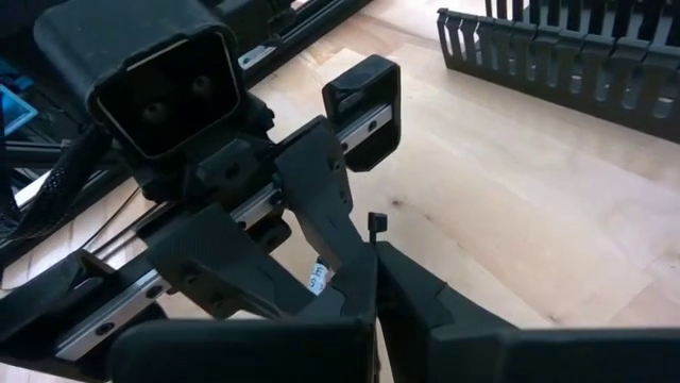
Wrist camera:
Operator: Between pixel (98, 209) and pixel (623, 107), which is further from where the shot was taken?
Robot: pixel (98, 209)
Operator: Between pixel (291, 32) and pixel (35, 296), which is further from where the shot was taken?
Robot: pixel (291, 32)
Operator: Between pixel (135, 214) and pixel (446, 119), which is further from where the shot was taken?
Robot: pixel (135, 214)
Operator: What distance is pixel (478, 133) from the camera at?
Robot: roughly 0.225 m
